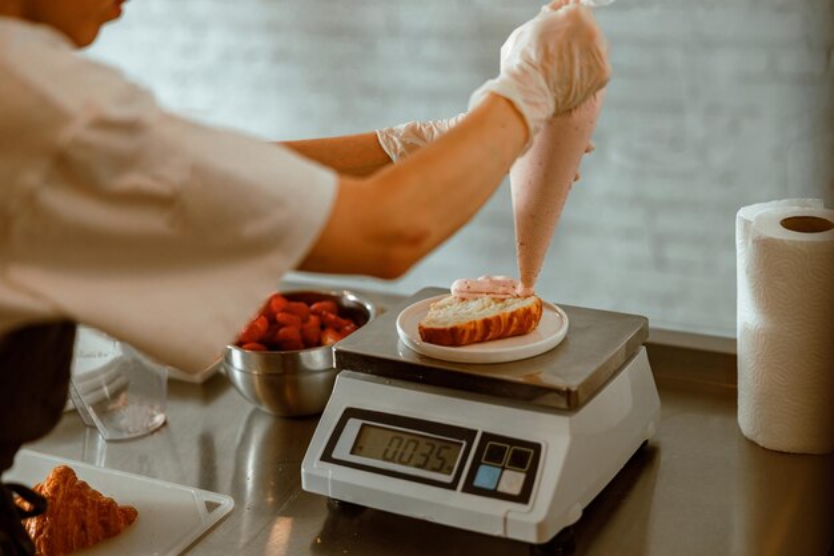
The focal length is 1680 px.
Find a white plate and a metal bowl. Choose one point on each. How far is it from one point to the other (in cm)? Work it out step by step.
White plate: pixel (485, 348), depth ≈ 154.4 cm
Metal bowl: pixel (293, 367), depth ≈ 171.9 cm
Offset across the image ≈ 19.1 cm
Depth offset = 171.9 − 154.4 = 17.5 cm
Straight-line distance = √(offset across the image² + depth offset²) = √(19.1² + 17.5²) = 25.9 cm
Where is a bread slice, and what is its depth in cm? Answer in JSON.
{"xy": [478, 319], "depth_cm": 155.6}
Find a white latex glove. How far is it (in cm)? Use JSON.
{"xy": [413, 136], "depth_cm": 157.4}
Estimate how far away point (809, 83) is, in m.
1.694
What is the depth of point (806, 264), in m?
1.552
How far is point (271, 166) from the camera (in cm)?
119.5
